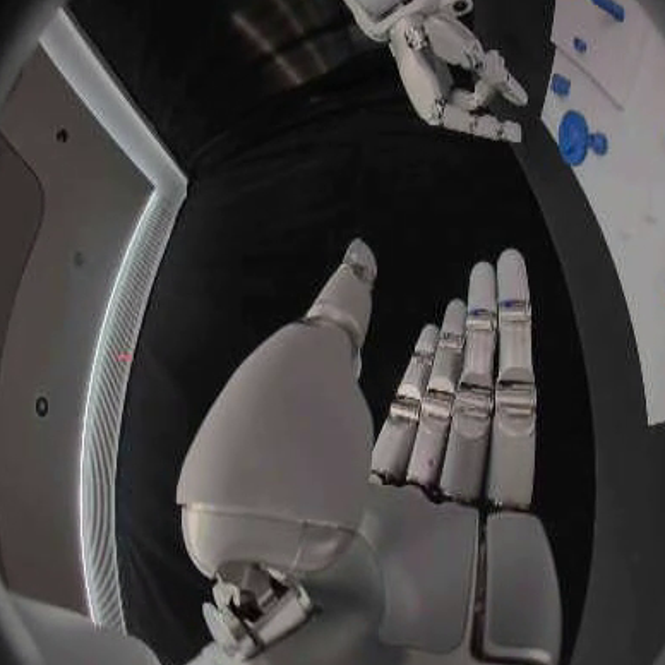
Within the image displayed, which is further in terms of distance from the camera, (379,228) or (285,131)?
(285,131)

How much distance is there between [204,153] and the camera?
3.818 ft

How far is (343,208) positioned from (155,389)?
959mm

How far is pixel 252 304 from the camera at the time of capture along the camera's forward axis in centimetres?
81.0

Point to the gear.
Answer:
(575, 137)

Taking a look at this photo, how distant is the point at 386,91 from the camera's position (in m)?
0.961

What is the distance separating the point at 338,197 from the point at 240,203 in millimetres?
520

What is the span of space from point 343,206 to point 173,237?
105.7cm

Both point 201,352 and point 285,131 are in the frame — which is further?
point 285,131

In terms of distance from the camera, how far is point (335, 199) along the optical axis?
2.782ft

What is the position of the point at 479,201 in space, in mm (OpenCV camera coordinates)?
(493, -372, 647)

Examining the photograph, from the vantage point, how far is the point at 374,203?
78.0 centimetres

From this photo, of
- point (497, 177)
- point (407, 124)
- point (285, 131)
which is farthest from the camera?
point (285, 131)

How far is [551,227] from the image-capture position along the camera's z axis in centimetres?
24.4

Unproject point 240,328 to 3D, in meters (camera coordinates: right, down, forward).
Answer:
(-0.327, -0.015, 0.794)

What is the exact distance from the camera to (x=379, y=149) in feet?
2.846

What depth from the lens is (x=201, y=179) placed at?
1284 mm

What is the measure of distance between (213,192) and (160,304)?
0.579 m
